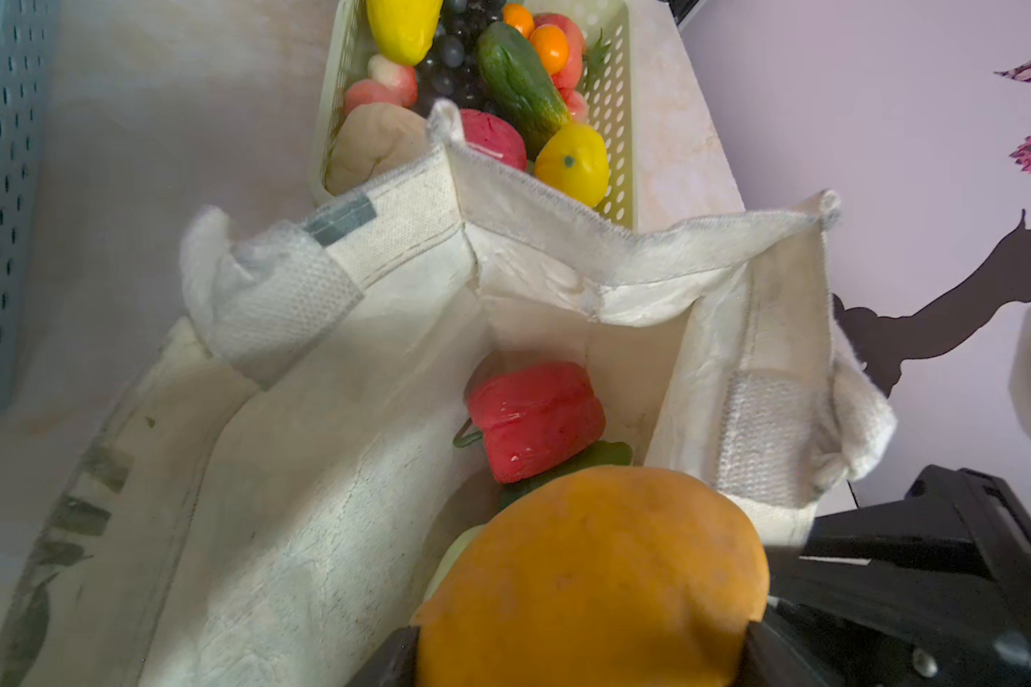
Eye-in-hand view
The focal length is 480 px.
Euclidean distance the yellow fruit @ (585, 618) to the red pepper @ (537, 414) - 17.9 centimetres.
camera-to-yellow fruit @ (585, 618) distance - 7.7 centimetres.
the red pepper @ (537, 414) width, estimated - 6.6 centimetres.
